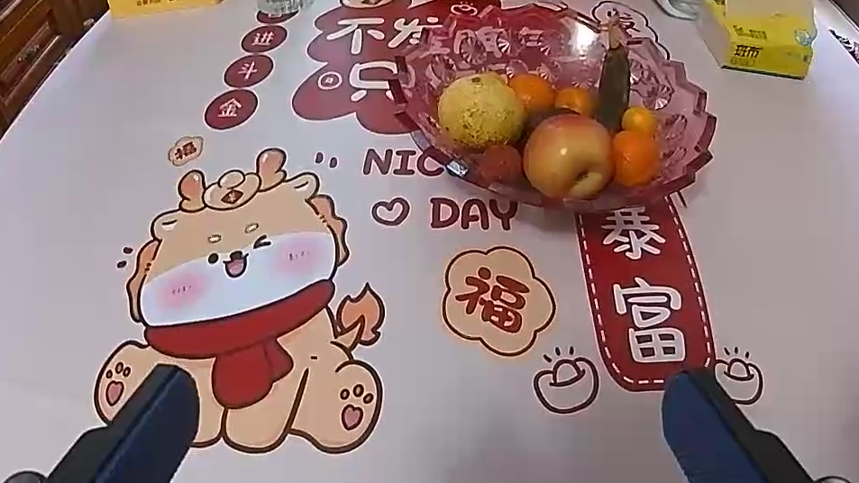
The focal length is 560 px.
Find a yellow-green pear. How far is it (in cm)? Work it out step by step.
Pixel: (479, 110)
Edges: (437, 119), (523, 103)
Apparent size = √((523 − 437)² + (119 − 103)²) = 87 px
Real size ≈ 6.7 cm
Depth = focal length × real size ÷ apparent size = 560 × 6.7 ÷ 87 = 43.1 cm
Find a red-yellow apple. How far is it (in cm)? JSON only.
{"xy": [567, 153], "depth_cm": 36.7}
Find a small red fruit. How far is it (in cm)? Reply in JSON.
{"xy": [504, 163], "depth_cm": 40.1}
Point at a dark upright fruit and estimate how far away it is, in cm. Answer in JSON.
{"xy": [610, 86], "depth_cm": 47.2}
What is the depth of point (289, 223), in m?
0.440
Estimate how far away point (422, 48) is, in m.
0.489
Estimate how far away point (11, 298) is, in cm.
38.2
